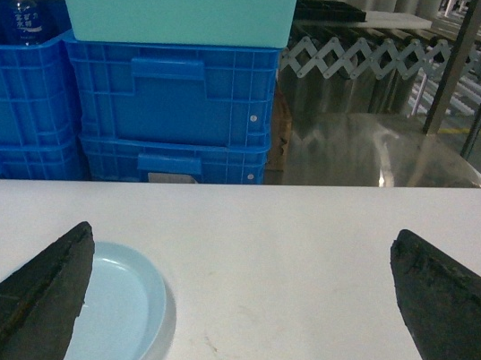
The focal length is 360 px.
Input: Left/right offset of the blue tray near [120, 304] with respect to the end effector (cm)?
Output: Left by 10.5 cm.
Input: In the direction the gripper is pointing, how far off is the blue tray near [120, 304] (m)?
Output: 0.168 m.
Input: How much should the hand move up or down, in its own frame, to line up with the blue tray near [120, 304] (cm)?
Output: Down by 25.3 cm.
